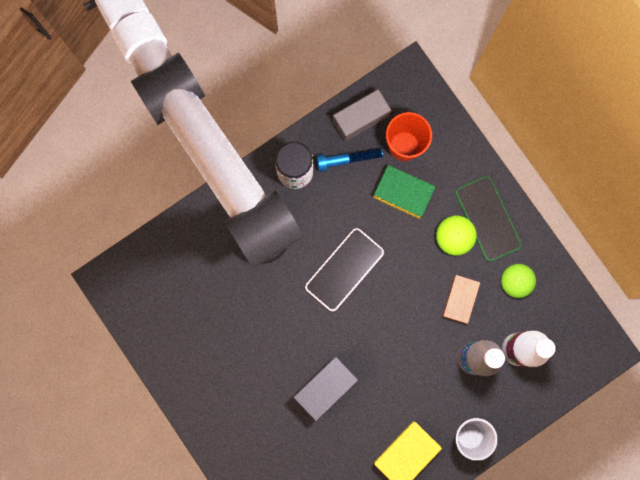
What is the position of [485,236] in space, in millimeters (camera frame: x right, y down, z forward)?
(304, -6, 1945)

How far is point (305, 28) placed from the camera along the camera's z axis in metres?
2.938

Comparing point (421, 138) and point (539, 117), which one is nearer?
point (421, 138)

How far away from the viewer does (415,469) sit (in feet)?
6.158

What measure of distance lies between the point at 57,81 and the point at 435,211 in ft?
4.207

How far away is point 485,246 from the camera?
1943 mm

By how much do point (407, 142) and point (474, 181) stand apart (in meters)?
0.143

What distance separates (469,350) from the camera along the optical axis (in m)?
1.798

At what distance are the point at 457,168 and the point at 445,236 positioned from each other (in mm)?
150

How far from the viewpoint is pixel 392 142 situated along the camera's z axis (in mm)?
1968

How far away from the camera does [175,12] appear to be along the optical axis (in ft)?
9.651

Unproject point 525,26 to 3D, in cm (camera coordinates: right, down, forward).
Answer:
(44.7, -46.5, 230.7)

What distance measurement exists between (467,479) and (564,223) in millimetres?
1156

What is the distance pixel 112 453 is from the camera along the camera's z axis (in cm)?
281.0

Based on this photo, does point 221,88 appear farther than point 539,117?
Yes

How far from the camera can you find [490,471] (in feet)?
9.212

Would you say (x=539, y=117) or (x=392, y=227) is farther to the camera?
(x=539, y=117)
